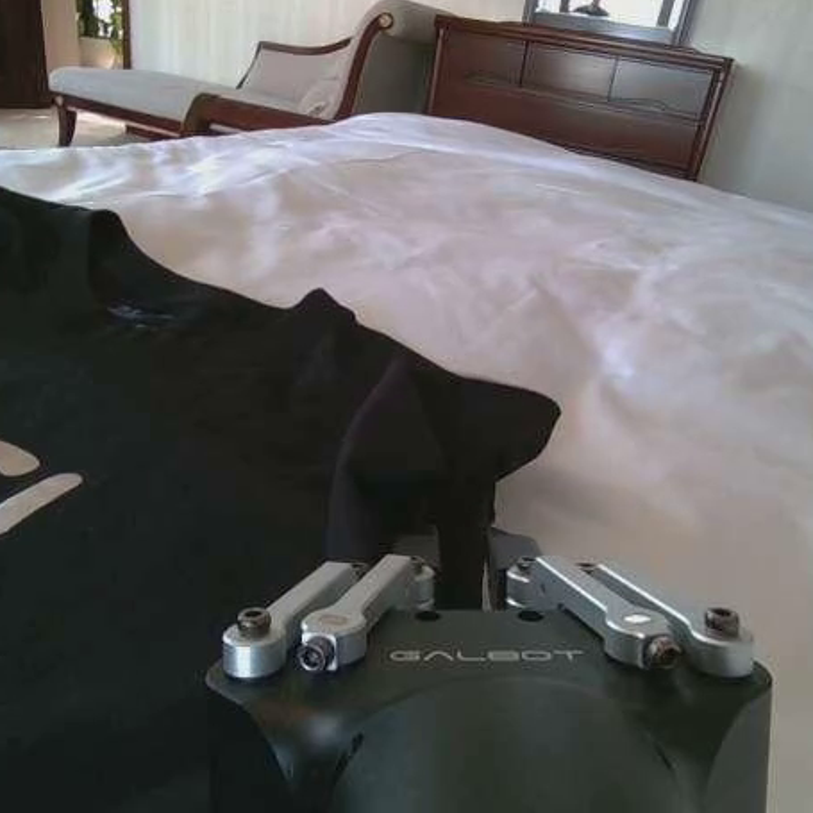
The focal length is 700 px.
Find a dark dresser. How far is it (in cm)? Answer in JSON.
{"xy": [636, 102], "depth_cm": 259.5}
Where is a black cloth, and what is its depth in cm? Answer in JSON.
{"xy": [247, 442], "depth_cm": 31.1}
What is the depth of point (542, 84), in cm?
270.5
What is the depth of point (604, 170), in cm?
110.3
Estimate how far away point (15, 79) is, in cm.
430.0
